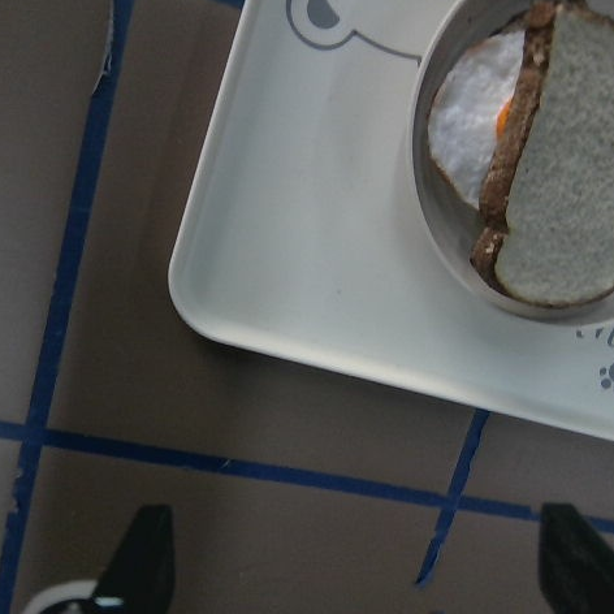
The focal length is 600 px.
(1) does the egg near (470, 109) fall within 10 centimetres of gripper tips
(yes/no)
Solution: no
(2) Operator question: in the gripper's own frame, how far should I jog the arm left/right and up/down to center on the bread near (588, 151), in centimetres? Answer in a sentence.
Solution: Aligning the claw with the bread near (588, 151) in the end effector's frame takes 12 centimetres to the right and 11 centimetres up.
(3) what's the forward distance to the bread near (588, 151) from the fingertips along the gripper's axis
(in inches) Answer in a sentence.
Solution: In the pointing direction, the distance still to close between the jaws and the bread near (588, 151) is 5 inches.
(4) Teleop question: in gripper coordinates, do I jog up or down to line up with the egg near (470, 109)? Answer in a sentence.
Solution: In the gripper frame, the vertical direction toward the egg near (470, 109) is up.
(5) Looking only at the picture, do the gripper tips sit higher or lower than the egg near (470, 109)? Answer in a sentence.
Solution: The gripper tips are lower in the picture.
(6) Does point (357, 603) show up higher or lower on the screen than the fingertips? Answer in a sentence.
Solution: In the camera image, point (357, 603) appears lower than the fingertips.
